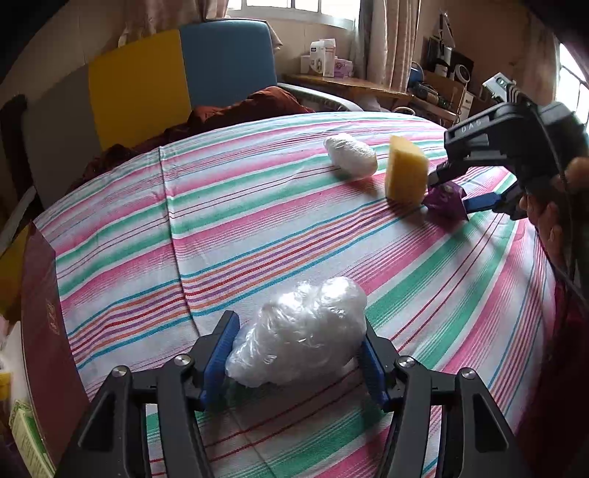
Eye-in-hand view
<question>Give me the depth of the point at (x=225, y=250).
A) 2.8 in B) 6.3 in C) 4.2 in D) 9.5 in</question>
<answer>B</answer>
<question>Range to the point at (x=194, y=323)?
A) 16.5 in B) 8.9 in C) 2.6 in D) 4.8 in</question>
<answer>D</answer>
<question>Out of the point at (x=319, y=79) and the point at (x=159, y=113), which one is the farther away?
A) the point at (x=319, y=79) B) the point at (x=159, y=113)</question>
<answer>A</answer>
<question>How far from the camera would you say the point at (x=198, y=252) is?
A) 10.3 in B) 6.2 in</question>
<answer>B</answer>
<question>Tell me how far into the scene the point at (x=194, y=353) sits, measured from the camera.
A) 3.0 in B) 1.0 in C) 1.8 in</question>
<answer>A</answer>
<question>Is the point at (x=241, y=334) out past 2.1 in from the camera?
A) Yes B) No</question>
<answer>A</answer>
